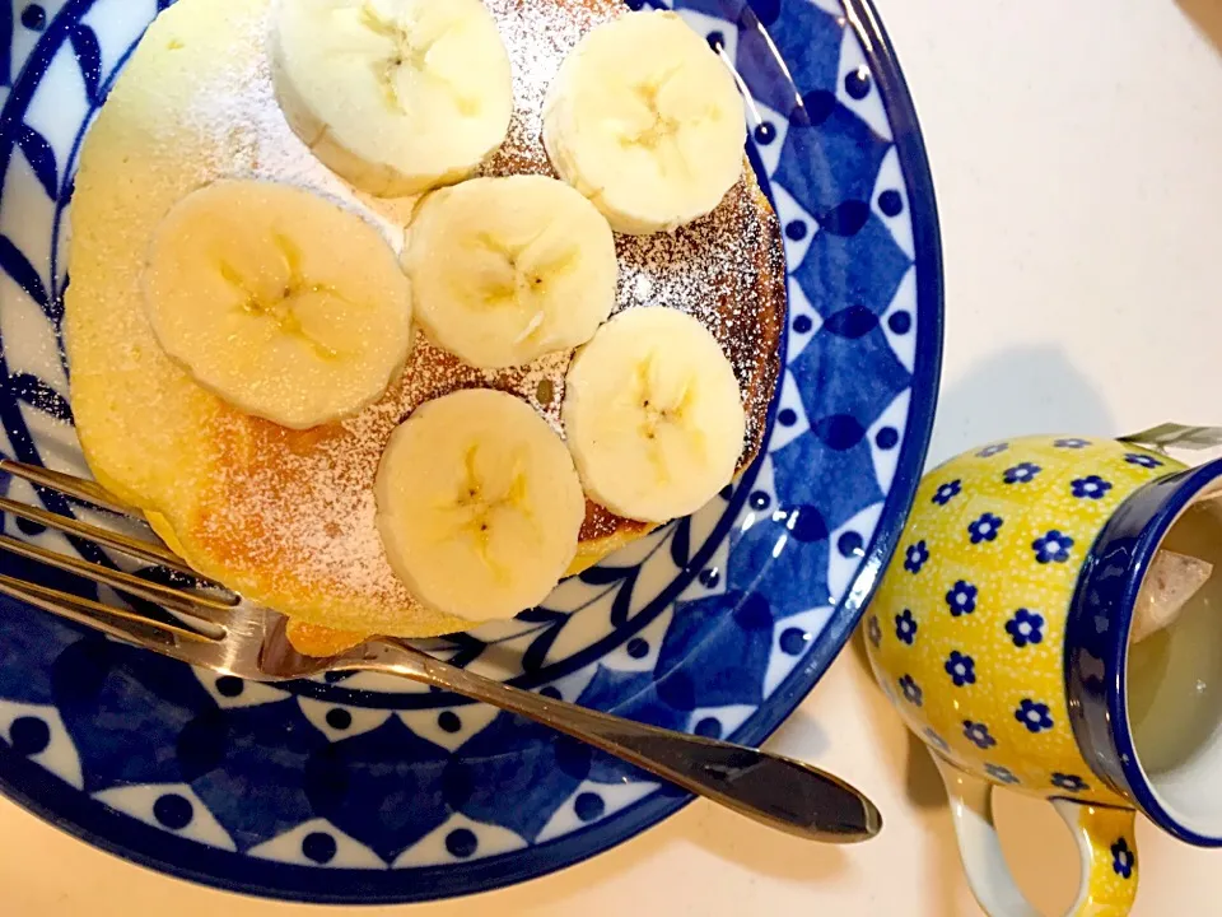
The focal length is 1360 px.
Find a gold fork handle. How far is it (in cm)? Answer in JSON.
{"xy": [666, 753], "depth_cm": 24.8}
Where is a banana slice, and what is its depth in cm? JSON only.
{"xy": [276, 301], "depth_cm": 22.0}
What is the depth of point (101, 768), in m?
0.235
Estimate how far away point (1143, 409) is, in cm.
30.0
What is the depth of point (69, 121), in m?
0.246
